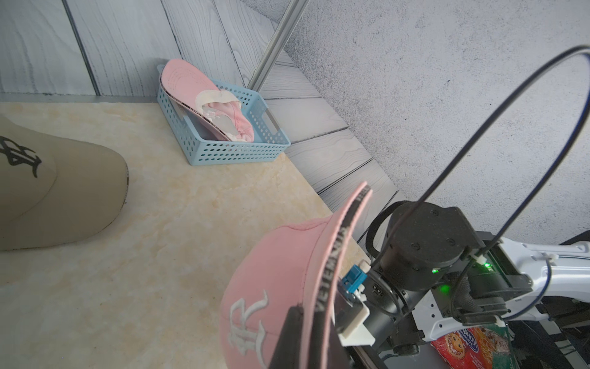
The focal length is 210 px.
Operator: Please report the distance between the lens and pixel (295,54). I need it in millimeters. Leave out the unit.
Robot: 659
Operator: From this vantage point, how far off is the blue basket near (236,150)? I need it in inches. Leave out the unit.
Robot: 19.3
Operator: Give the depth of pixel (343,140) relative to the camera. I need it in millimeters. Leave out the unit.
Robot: 676
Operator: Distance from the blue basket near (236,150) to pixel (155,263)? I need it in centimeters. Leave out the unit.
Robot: 27.3
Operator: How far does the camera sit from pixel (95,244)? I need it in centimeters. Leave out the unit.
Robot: 28.6
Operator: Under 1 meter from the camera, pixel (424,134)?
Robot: yes
